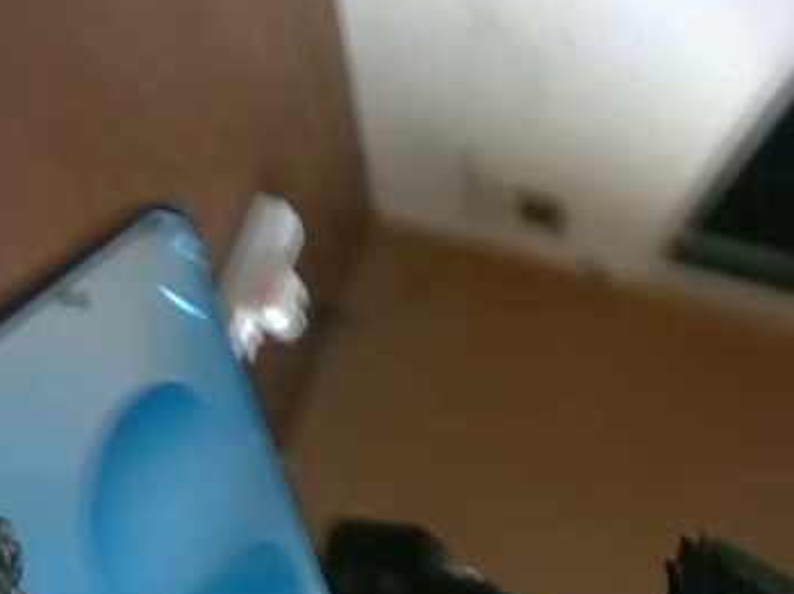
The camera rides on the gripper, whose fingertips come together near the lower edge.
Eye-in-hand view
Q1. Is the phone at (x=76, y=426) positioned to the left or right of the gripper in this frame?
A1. Left.

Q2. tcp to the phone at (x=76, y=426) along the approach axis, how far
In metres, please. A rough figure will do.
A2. About 0.04 m.

